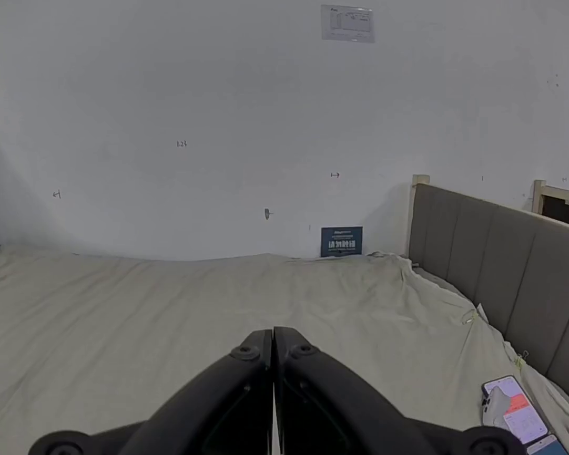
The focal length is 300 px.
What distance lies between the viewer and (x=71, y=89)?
99.2cm

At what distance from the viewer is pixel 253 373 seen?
80mm

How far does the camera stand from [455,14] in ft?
3.257

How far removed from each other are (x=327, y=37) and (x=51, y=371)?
1.370m

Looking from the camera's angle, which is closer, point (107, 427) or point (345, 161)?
point (107, 427)

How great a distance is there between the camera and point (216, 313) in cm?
76.1

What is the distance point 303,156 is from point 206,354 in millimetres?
810

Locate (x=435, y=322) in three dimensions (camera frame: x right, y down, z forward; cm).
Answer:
(37.6, 24.4, 66.7)

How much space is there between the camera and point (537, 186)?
47.87 inches

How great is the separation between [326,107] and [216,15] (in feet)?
1.919

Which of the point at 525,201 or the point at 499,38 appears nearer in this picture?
the point at 499,38

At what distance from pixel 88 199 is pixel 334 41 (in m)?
1.237

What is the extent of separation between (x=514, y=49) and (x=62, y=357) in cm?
211.0

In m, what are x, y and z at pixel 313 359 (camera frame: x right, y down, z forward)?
(0.009, 0.040, 0.084)

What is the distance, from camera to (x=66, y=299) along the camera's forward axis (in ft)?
2.406

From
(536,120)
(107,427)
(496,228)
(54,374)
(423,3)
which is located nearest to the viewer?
(107,427)

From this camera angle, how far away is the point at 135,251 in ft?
3.910

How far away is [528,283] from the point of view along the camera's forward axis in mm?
493

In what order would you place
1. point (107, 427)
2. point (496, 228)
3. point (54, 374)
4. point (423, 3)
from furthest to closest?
point (423, 3), point (496, 228), point (54, 374), point (107, 427)

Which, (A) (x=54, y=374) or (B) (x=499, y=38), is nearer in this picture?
(A) (x=54, y=374)

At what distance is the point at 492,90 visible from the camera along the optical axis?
3.592ft

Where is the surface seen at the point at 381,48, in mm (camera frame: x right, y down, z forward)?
(405, -725, 1037)

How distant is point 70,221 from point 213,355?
1.030m
